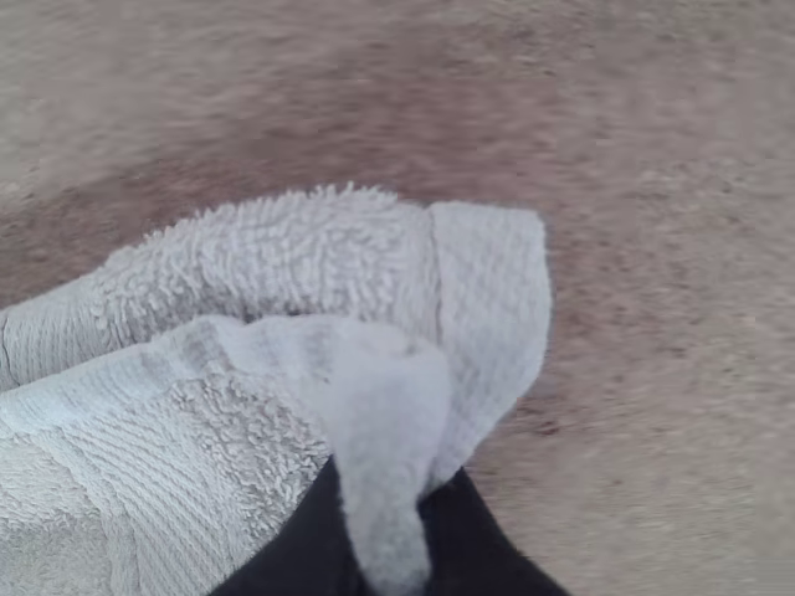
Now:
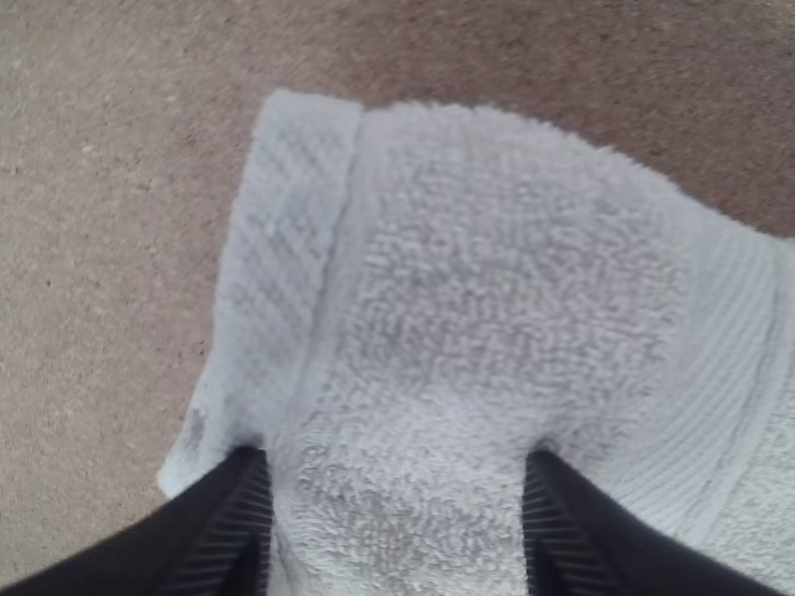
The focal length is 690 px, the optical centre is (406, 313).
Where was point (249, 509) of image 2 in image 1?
on the gripper
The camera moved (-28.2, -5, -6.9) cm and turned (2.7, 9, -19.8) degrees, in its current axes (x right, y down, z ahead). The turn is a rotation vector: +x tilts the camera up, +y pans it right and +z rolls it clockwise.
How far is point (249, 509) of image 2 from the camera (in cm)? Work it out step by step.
Match in image 1: it moves with the camera, so can't triangulate
Depth ≈ 10.0 cm
